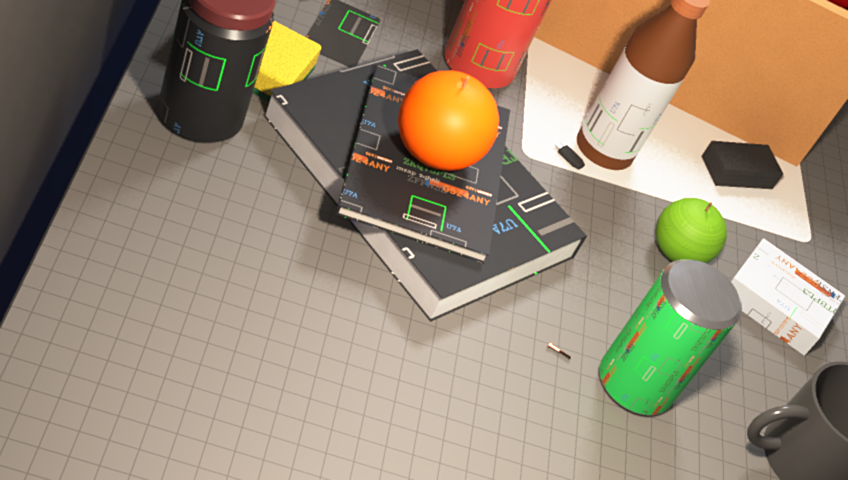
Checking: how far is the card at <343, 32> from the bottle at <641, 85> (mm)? A straight line from the card at <343, 32> to the bottle at <641, 85> would be 286 millimeters long.
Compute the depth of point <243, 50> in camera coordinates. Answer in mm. The photo places point <243, 50> at a depth of 1006 millimeters.
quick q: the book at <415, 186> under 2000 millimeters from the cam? Yes
